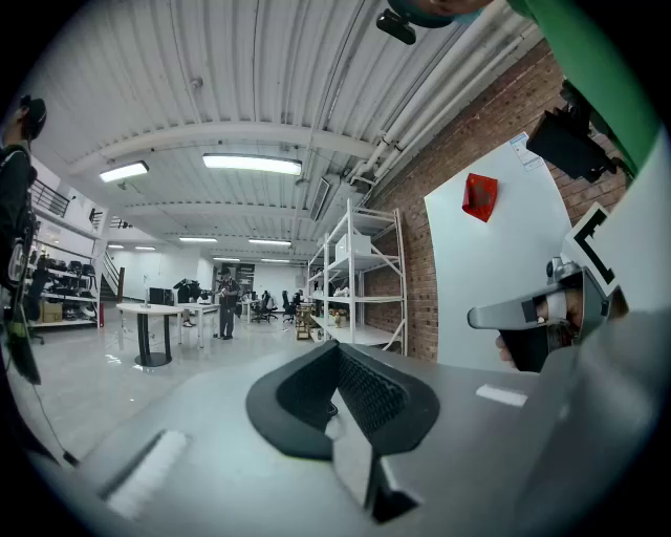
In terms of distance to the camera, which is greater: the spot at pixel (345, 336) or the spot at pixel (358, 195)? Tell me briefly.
The spot at pixel (358, 195) is further away.
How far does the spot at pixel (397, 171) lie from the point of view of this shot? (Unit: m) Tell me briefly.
Its depth is about 1.77 m.
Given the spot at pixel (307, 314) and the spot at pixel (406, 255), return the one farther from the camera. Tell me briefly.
The spot at pixel (307, 314) is deeper.
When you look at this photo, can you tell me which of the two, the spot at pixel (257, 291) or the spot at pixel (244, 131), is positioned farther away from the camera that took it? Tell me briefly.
Looks like the spot at pixel (257, 291).
